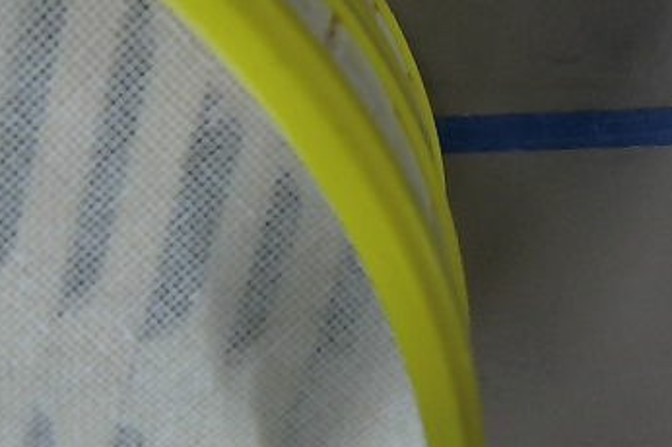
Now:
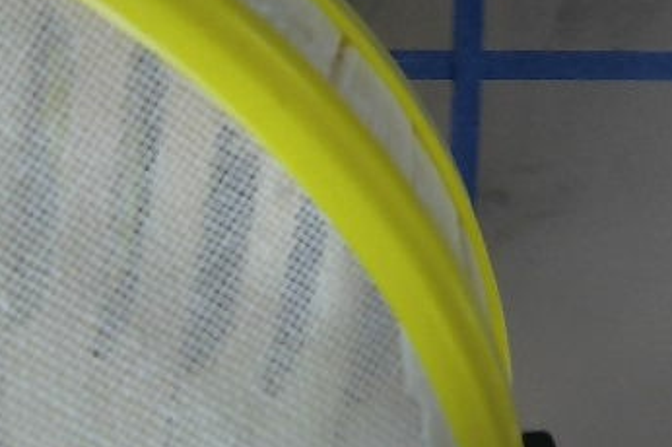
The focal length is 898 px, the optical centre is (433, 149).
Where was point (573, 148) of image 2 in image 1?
out of view
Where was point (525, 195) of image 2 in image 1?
out of view
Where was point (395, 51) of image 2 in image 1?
out of view
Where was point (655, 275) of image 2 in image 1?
out of view
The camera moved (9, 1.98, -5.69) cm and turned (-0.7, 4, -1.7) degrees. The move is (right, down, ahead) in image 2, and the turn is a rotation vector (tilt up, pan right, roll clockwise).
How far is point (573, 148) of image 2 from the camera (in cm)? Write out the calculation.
Match in image 1: out of view, so can't triangulate
Estimated depth ≈ 30.8 cm
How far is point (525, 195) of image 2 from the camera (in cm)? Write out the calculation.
Match in image 1: out of view, so can't triangulate
Estimated depth ≈ 31.2 cm
